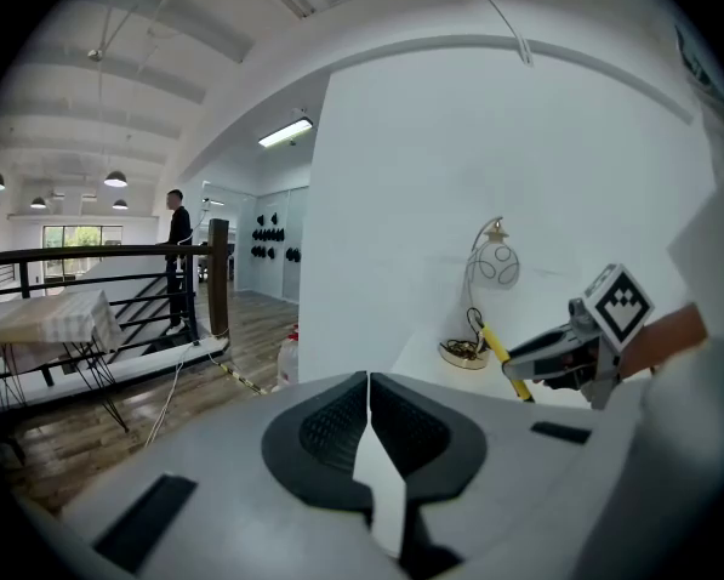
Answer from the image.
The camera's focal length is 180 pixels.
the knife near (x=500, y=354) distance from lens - 8.1 inches
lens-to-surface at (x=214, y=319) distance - 62.3 inches
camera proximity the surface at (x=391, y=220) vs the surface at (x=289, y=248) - the surface at (x=391, y=220)
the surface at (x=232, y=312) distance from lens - 107.4 inches
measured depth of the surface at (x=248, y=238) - 160.5 inches
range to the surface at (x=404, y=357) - 19.9 inches
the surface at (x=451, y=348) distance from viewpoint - 19.5 inches
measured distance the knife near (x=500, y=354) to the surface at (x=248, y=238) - 201.0 inches
